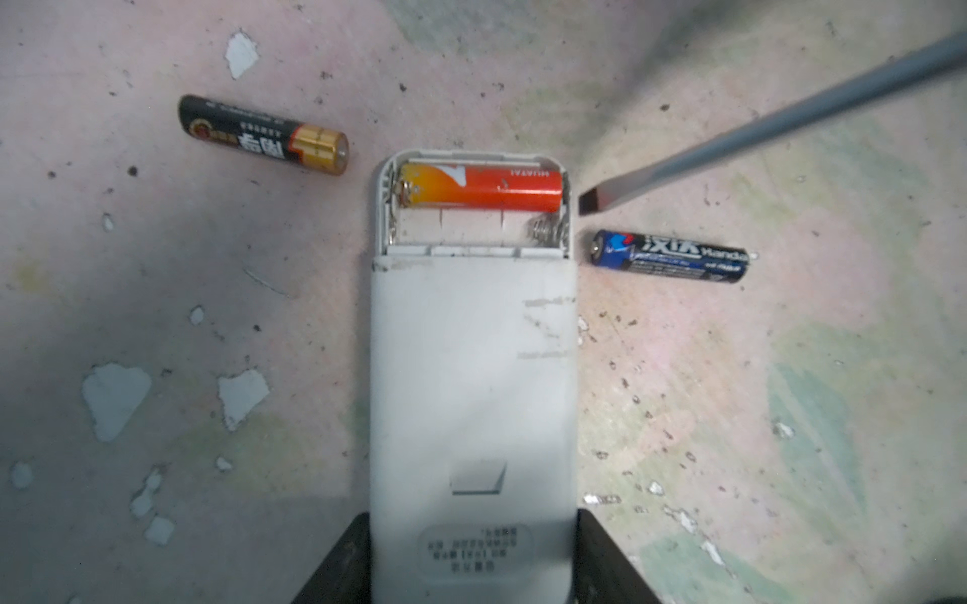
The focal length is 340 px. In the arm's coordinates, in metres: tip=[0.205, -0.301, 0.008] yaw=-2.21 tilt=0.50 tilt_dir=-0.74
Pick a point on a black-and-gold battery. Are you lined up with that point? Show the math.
Black-and-gold battery: at (310, 145)
Going straight down, the gripper lands at: (467, 526)
Error right in the picture ≈ -0.043 m
Error up in the picture ≈ 0.098 m
Picture right, in the arm's axes = (cos(yaw), sin(yaw)) = (cos(-2.21), sin(-2.21)) = (-0.597, -0.803)
Picture up, in the arm's axes = (-sin(yaw), cos(yaw)) = (0.803, -0.597)
Move = error right · picture right + error up · picture up = -0.043 · (-0.597, -0.803) + 0.098 · (0.803, -0.597) = (0.104, -0.024) m
Target = tip + move = (0.205, -0.301) + (0.104, -0.024) = (0.309, -0.325) m
Length of the move = √(0.104² + (-0.024)²) = 0.107 m
Lined up (within 0.02 m)? 0.107 ≥ 0.02, so no
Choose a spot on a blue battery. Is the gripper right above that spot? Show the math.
Blue battery: at (649, 254)
Going straight down, the gripper lands at: (467, 526)
Error right in the picture ≈ 0.051 m
Error up in the picture ≈ 0.070 m
Picture right, in the arm's axes = (cos(yaw), sin(yaw)) = (cos(-2.21), sin(-2.21)) = (-0.597, -0.803)
Picture up, in the arm's axes = (-sin(yaw), cos(yaw)) = (0.803, -0.597)
Move = error right · picture right + error up · picture up = 0.051 · (-0.597, -0.803) + 0.070 · (0.803, -0.597) = (0.026, -0.083) m
Target = tip + move = (0.205, -0.301) + (0.026, -0.083) = (0.231, -0.384) m
Length of the move = √(0.026² + (-0.083)²) = 0.087 m
Lined up (within 0.02 m)? 0.087 ≥ 0.02, so no
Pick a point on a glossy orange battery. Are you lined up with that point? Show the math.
Glossy orange battery: at (434, 185)
Going straight down, the gripper lands at: (467, 526)
Error right in the picture ≈ -0.009 m
Error up in the picture ≈ 0.088 m
Picture right, in the arm's axes = (cos(yaw), sin(yaw)) = (cos(-2.21), sin(-2.21)) = (-0.597, -0.803)
Picture up, in the arm's axes = (-sin(yaw), cos(yaw)) = (0.803, -0.597)
Move = error right · picture right + error up · picture up = -0.009 · (-0.597, -0.803) + 0.088 · (0.803, -0.597) = (0.076, -0.045) m
Target = tip + move = (0.205, -0.301) + (0.076, -0.045) = (0.281, -0.346) m
Length of the move = √(0.076² + (-0.045)²) = 0.088 m
Lined up (within 0.02 m)? 0.088 ≥ 0.02, so no
